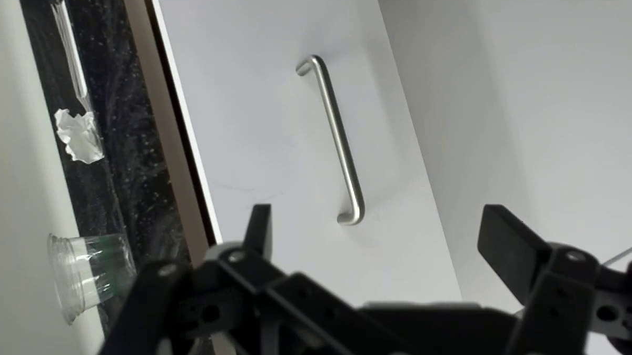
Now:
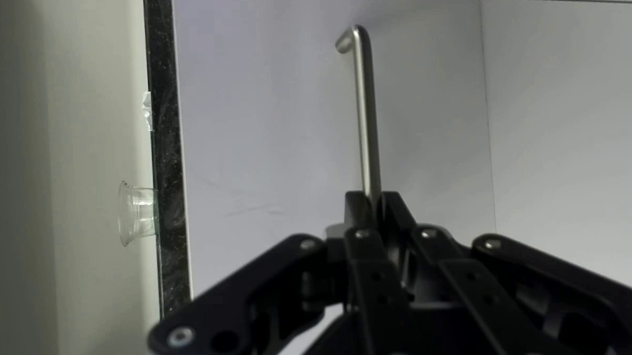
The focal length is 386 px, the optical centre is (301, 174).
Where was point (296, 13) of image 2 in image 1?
out of view
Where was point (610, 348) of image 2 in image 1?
on the gripper
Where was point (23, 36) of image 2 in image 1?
out of view
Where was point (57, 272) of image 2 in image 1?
out of view
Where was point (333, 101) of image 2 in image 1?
out of view
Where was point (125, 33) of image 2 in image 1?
[9, 56]
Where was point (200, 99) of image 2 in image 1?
out of view
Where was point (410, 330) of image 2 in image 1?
on the gripper
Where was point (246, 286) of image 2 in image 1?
on the gripper
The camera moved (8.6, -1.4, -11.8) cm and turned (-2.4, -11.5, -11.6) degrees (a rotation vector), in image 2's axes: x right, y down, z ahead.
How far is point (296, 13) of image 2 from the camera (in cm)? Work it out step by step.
Match in image 1: out of view, so can't triangulate
Depth ≈ 19.9 cm
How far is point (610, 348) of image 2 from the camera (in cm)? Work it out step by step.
Match in image 1: it moves with the camera, so can't triangulate
Depth ≈ 9.1 cm
